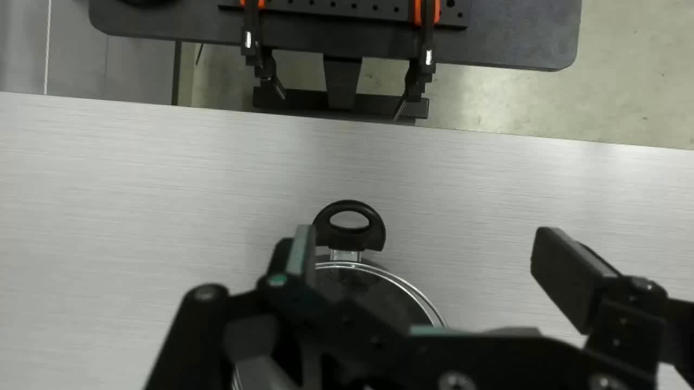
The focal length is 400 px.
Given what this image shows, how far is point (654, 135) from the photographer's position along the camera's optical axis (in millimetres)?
1256

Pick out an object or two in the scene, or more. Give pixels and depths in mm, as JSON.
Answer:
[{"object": "lid", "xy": [374, 298], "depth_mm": 441}]

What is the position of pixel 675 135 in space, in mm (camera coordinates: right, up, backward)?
(1031, 193, -1257)

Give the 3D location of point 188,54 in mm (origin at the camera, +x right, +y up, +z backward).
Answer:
(-511, 456, -1273)

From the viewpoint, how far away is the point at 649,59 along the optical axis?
4.107ft

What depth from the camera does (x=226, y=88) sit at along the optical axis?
51.88 inches

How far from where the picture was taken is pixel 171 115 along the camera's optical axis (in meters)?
0.532

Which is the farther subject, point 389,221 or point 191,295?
point 389,221

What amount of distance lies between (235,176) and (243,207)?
42 mm

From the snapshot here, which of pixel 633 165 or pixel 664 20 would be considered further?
pixel 664 20

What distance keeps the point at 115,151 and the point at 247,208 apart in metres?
0.192

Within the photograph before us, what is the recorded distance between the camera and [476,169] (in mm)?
538

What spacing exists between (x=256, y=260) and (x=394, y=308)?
20.8cm

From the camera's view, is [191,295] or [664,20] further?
[664,20]

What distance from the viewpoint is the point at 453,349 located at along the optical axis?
0.301 feet

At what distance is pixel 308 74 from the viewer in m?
1.325

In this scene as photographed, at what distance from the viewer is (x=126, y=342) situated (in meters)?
0.549

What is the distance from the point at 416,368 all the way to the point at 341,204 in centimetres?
34.4
